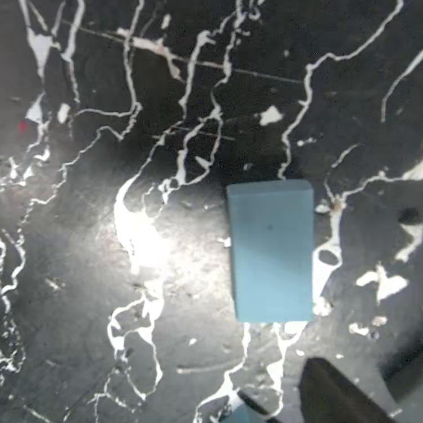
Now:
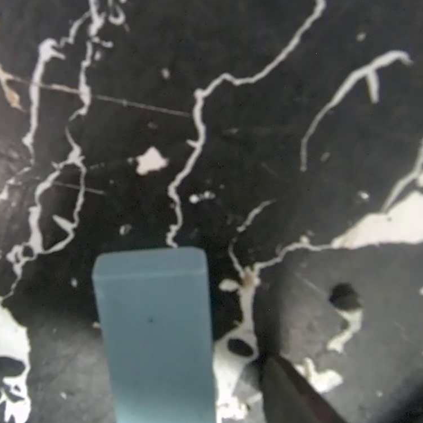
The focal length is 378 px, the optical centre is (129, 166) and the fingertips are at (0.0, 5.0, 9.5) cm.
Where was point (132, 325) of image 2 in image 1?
[256, 231]
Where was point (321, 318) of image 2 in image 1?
[392, 234]
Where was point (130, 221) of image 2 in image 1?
[251, 160]
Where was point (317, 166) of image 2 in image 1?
[393, 118]
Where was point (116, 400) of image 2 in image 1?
[237, 293]
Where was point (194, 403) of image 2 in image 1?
[296, 292]
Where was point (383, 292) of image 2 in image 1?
out of view
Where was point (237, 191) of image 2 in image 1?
[333, 137]
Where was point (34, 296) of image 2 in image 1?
[174, 218]
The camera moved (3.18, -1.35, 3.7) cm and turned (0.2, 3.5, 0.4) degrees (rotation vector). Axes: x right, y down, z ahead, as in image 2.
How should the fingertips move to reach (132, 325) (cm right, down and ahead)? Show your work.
Same point in image 1: (256, 231)
Lens distortion: small
Without the rotation = (256, 231) rotated by (-0.2, -3.5, -0.4) degrees = (231, 230)
Disparity in x = 231 - 132 = 99 px
Pixels from centre = 231 - 129 = 102 px
Depth = (focal length * move right - pixels from centre * move ahead) / disparity = (378 * 3.18 - 102 * 3.7) / 99 = (1202.04 - 377.4) / 99 = 824.64 / 99 = 8.3 cm
Right of the camera ≈ 0.1 cm
Down from the camera ≈ 3.3 cm
From the fingertips = (right, down, depth) - fingertips = (0.1, 3.3, 8.3) - (0.0, 5.0, 9.5) = (0.1, -1.7, -1.2) cm
Between the fingers? no
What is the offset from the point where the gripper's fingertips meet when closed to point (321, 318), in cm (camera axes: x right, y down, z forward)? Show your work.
Same point in image 1: (392, 234)
Lens distortion: small
Without the rotation = (392, 234) rotated by (-0.2, -3.5, -0.4) degrees = (360, 231)
Disparity in y = 231 - 318 = -87 px
Pixels from centre = 231 - 166 = 65 px
Depth = (focal length * move down - pixels from centre * move ahead) / disparity = (378 * (-1.35) - 65 * 3.7) / (-87) = (-510.3 - 240.5) / (-87) = -750.8 / (-87) = 8.6 cm
Right of the camera ≈ 4.4 cm
Down from the camera ≈ 3.3 cm
From the fingertips = (right, down, depth) - fingertips = (4.4, 3.3, 8.6) - (0.0, 5.0, 9.5) = (4.4, -1.7, -0.9) cm
Between the fingers? no
